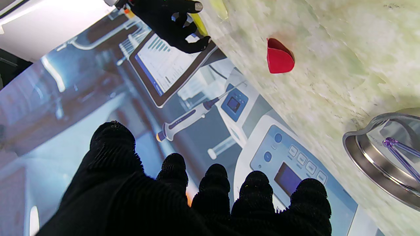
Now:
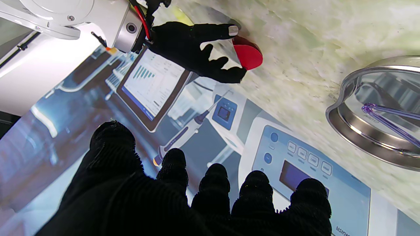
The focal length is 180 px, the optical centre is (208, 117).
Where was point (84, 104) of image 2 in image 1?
[95, 65]
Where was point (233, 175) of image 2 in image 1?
[231, 166]
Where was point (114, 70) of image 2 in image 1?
[129, 35]
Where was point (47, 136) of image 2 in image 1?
[54, 90]
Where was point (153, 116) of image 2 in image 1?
[163, 92]
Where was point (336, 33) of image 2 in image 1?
[386, 69]
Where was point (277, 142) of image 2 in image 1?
[280, 143]
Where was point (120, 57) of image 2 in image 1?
[137, 23]
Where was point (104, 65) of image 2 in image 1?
[120, 28]
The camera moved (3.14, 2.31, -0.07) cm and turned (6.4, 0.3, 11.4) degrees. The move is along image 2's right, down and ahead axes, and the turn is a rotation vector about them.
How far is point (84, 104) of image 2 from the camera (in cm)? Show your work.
In image 1: (95, 65)
Lens distortion: small
With the camera's turn undone = (95, 65) rotated by (-6.4, -0.3, -11.4) degrees = (90, 109)
Shift in x = 90 - 84 = 6 px, too small to triangulate
Depth ≈ 96.8 cm
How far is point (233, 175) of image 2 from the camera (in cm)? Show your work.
In image 1: (231, 166)
Lens distortion: small
With the camera's turn undone = (231, 166) rotated by (-6.4, -0.3, -11.4) degrees = (242, 182)
Shift in x = 242 - 233 = 9 px, too small to triangulate
Depth ≈ 61.2 cm
